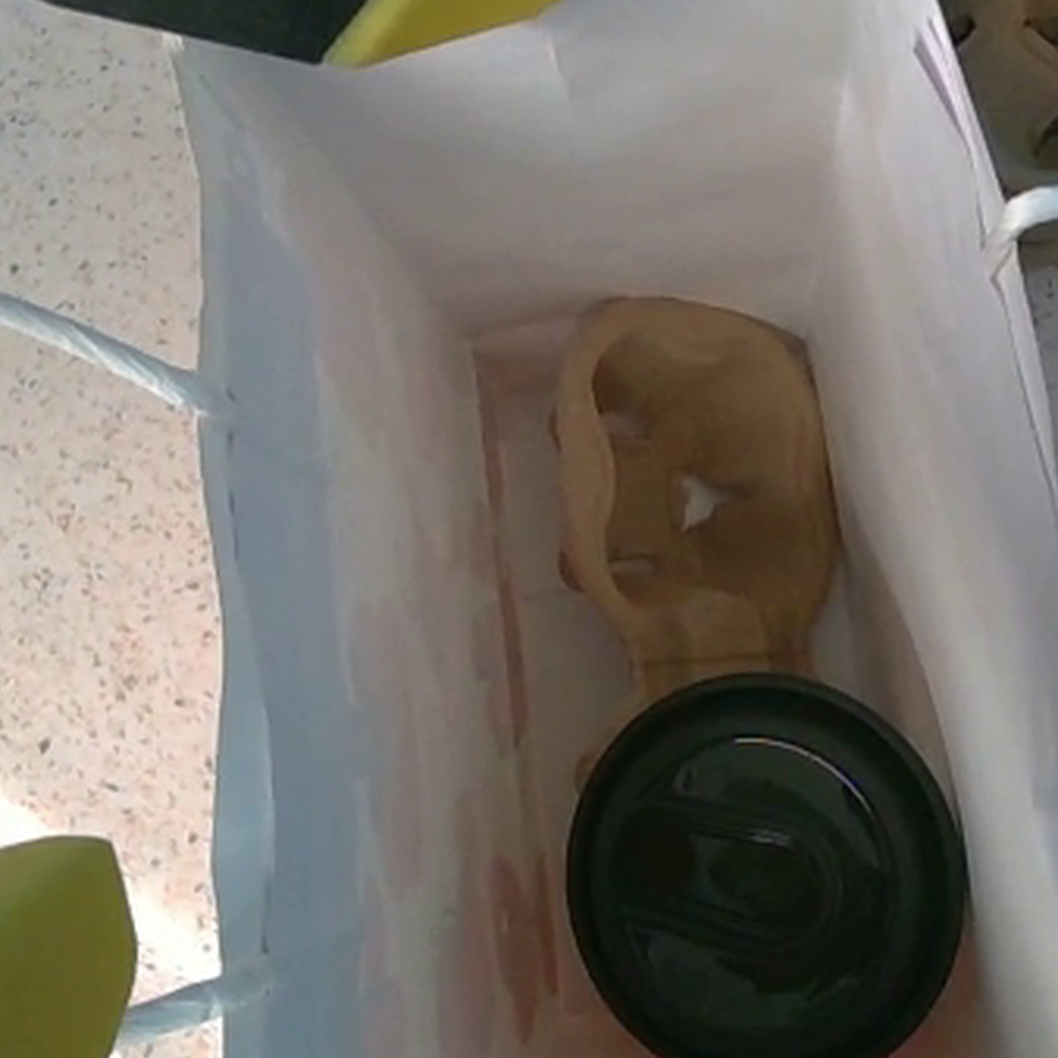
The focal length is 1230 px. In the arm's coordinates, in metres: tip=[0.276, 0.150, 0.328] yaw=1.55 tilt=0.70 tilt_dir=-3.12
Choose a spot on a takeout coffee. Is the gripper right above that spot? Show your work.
Takeout coffee: at (765, 884)
Spot straight below the gripper: (690, 798)
Offset right in the image ≈ 0.015 m
Offset up in the image ≈ -0.018 m
Image right, in the arm's axes = (cos(yaw), sin(yaw)) = (cos(1.55), sin(1.55)) = (0.021, 1.000)
Image up, in the arm's axes = (-sin(yaw), cos(yaw)) = (-1.000, 0.021)
Move = offset right × image right + offset up × image up = 0.015 × (0.021, 1.000) + (-0.018) × (-1.000, 0.021) = (0.018, 0.015) m
New position = tip + move = (0.276, 0.150) + (0.018, 0.015) = (0.294, 0.165) m
Distance to move = √(0.018² + 0.015²) = 0.023 m
Lined up (within 0.02 m)? 0.023 ≥ 0.02, so no
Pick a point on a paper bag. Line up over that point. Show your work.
Paper bag: at (671, 117)
Spot straight below the gripper: (690, 798)
Offset right in the image ≈ -0.001 m
Offset up in the image ≈ 0.129 m
Image right, in the arm's axes = (cos(yaw), sin(yaw)) = (cos(1.55), sin(1.55)) = (0.021, 1.000)
Image up, in the arm's axes = (-sin(yaw), cos(yaw)) = (-1.000, 0.021)
Move = offset right × image right + offset up × image up = -0.001 × (0.021, 1.000) + 0.129 × (-1.000, 0.021) = (-0.129, 0.002) m
New position = tip + move = (0.276, 0.150) + (-0.129, 0.002) = (0.147, 0.152) m
Distance to move = √((-0.129)² + 0.002²) = 0.129 m
Lined up before the move (within 0.02 m)? 0.129 ≥ 0.02, so no
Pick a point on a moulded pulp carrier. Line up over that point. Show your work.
Moulded pulp carrier: at (696, 493)
Spot straight below the gripper: (690, 798)
Offset right in the image ≈ 0.002 m
Offset up in the image ≈ 0.093 m
Image right, in the arm's axes = (cos(yaw), sin(yaw)) = (cos(1.55), sin(1.55)) = (0.021, 1.000)
Image up, in the arm's axes = (-sin(yaw), cos(yaw)) = (-1.000, 0.021)
Move = offset right × image right + offset up × image up = 0.002 × (0.021, 1.000) + 0.093 × (-1.000, 0.021) = (-0.093, 0.004) m
New position = tip + move = (0.276, 0.150) + (-0.093, 0.004) = (0.183, 0.154) m
Distance to move = √((-0.093)² + 0.004²) = 0.093 m
Lined up before the move (within 0.02 m)? 0.093 ≥ 0.02, so no
